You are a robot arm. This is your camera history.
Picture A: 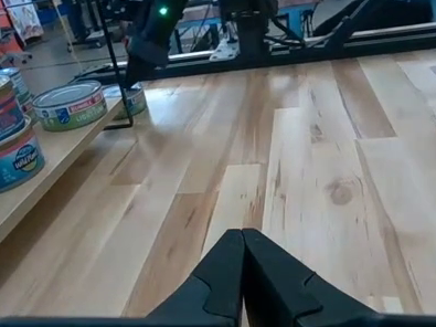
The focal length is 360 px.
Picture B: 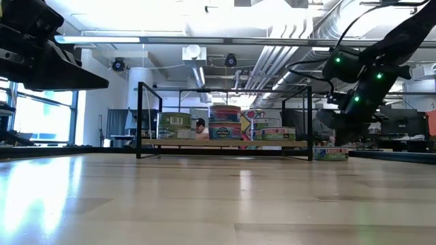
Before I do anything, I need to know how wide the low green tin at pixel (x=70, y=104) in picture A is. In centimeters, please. 8.2
